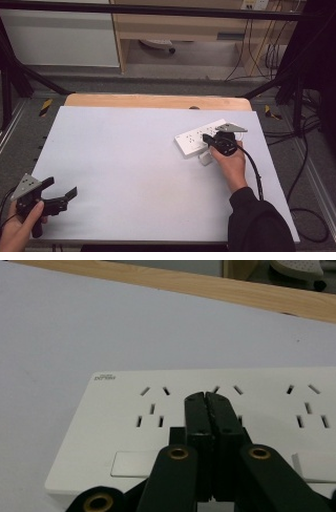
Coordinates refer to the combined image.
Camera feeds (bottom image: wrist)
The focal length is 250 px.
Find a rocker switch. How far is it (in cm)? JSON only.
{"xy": [132, 463], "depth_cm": 12.5}
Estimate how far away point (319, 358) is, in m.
0.197
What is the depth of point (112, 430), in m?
0.140
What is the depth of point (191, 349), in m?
0.219
